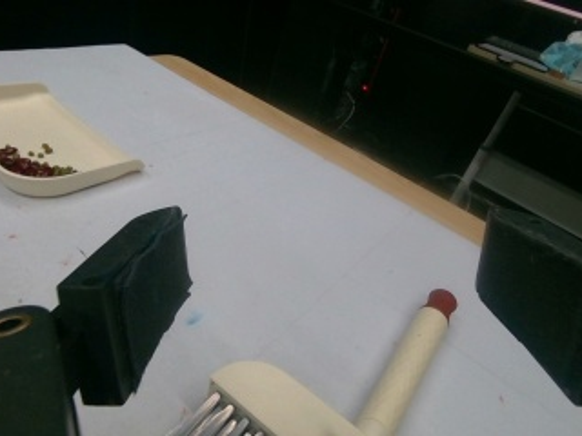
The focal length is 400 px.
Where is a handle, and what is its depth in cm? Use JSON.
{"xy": [386, 407], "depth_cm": 21.5}
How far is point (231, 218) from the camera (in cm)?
34.1
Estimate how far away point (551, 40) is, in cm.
135.4
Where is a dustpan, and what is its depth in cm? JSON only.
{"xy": [0, 115], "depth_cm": 37.7}
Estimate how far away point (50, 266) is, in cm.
25.5
